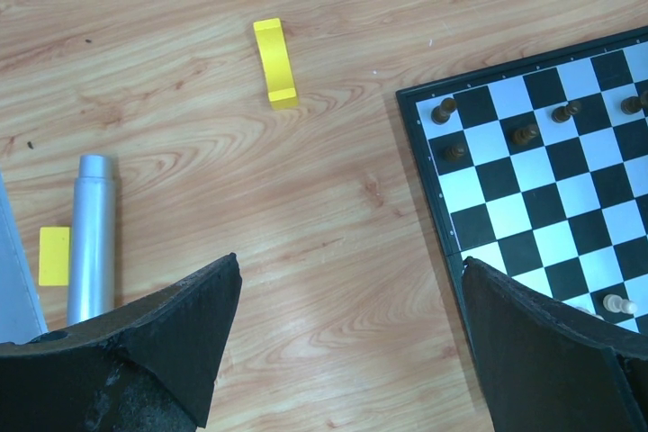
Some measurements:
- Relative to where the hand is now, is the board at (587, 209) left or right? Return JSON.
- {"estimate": "right"}
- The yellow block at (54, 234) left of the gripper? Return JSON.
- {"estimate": true}
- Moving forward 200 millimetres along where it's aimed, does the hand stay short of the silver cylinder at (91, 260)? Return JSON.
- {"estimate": false}
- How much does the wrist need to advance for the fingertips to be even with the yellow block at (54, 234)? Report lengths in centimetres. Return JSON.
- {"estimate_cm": 11.6}
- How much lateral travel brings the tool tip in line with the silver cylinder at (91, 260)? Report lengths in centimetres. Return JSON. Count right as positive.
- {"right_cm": -22.0}
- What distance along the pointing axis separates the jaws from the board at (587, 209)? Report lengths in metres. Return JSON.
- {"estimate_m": 0.157}
